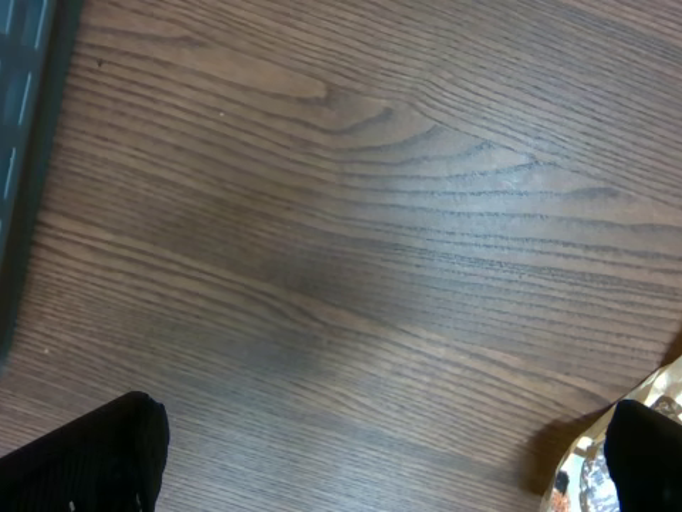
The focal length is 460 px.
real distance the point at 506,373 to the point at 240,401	0.17 metres
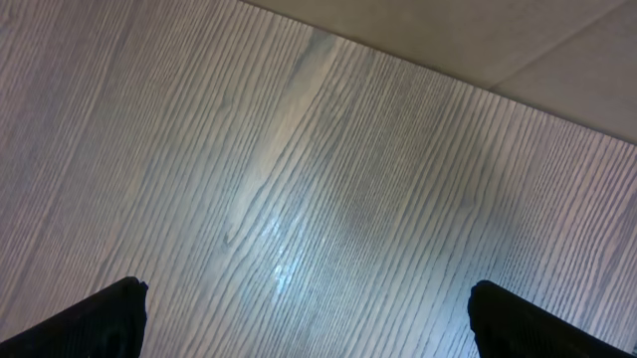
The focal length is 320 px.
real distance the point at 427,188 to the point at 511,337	0.27 metres
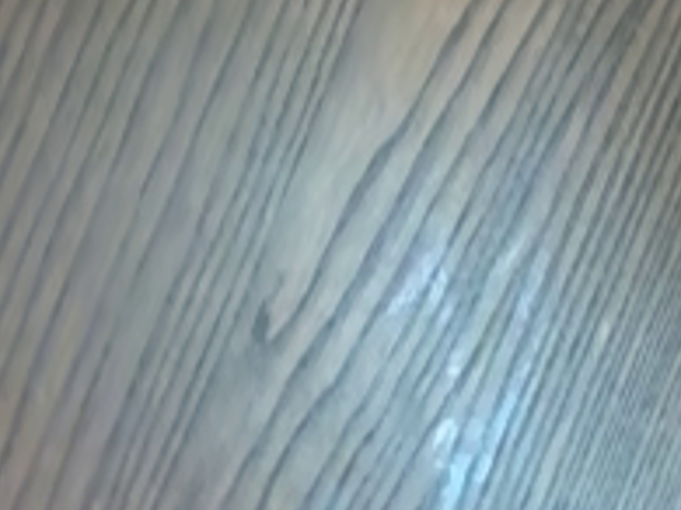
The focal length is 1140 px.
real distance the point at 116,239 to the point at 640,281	0.17 metres
